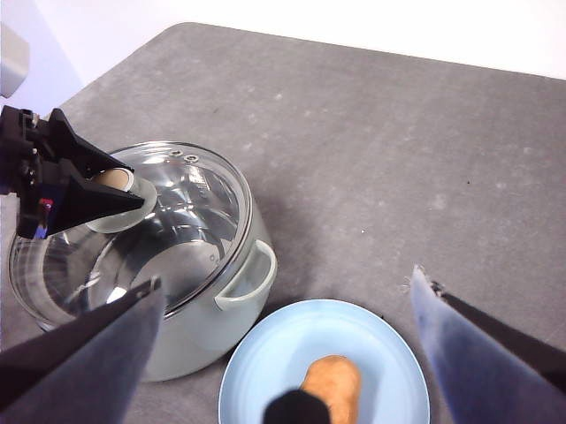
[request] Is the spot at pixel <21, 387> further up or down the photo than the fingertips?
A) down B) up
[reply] A) down
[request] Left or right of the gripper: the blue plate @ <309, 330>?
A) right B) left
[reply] A) right
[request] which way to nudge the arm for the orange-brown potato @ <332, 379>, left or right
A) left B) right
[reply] B) right
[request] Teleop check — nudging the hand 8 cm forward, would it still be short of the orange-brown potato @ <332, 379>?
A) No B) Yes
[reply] B) Yes
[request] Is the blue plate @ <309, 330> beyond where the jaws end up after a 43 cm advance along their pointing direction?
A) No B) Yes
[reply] A) No
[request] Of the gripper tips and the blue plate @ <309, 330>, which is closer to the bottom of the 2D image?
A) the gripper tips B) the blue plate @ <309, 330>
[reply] B) the blue plate @ <309, 330>
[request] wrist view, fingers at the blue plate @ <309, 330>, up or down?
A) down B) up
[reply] A) down
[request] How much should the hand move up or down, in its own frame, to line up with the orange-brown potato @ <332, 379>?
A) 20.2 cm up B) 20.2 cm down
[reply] B) 20.2 cm down
